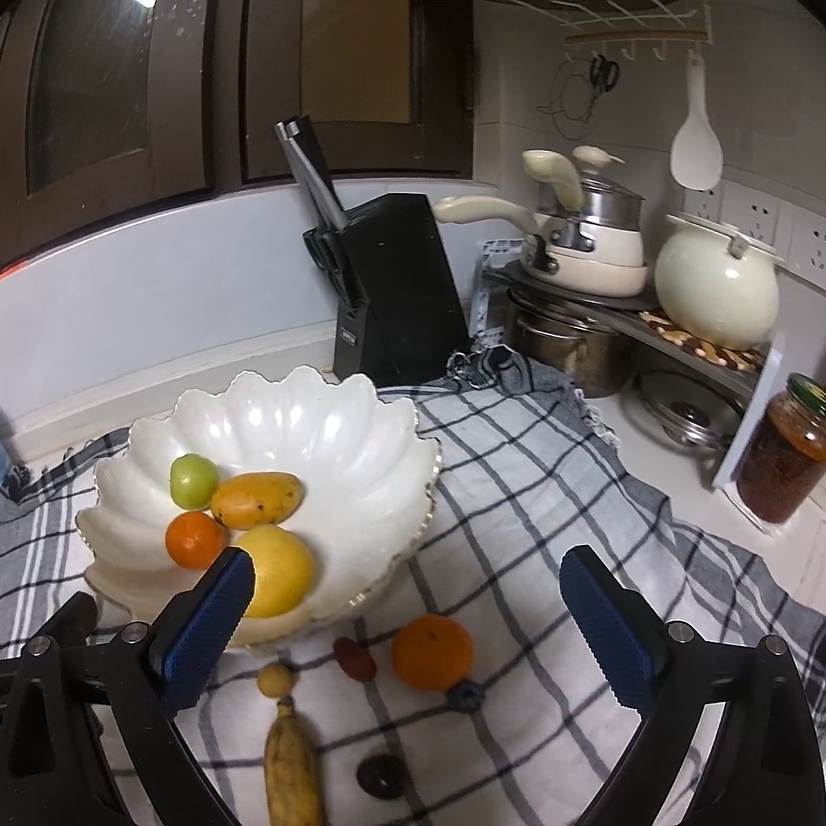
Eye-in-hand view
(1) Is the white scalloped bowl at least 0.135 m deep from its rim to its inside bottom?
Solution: no
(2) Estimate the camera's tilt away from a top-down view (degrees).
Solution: approximately 57°
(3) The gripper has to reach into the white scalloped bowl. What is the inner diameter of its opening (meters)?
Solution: approximately 0.272 m
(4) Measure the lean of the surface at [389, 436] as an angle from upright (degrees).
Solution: approximately 33°
